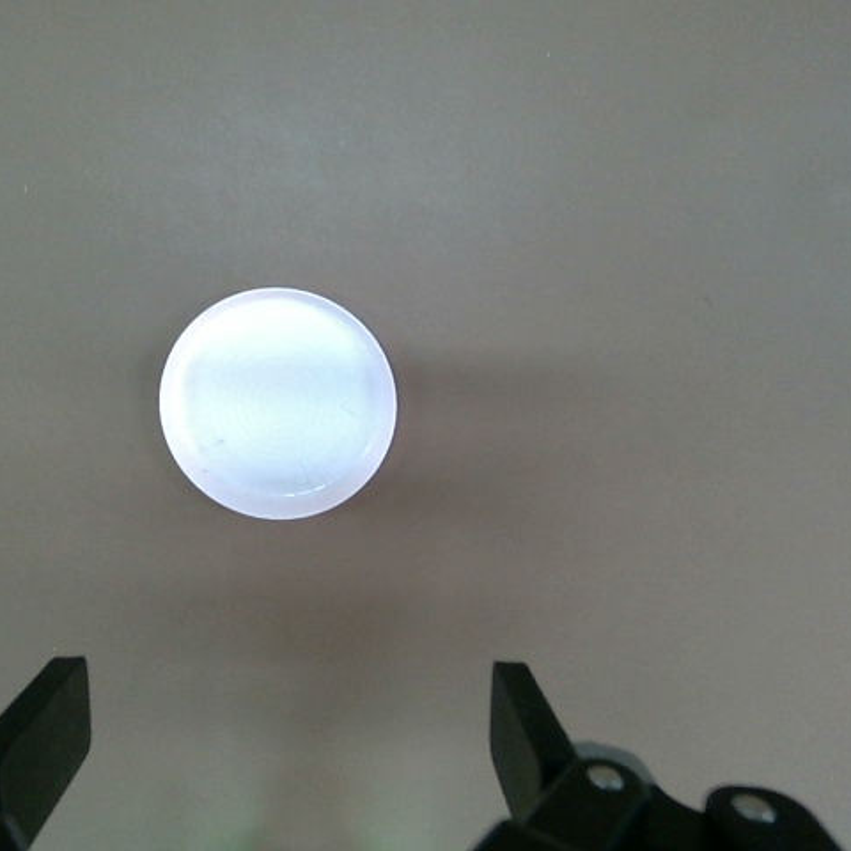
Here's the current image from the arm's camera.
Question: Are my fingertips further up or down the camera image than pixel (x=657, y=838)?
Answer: Up.

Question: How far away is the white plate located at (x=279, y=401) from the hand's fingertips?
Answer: Roughly 397 millimetres.

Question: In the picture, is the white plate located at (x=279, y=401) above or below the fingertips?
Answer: Above.

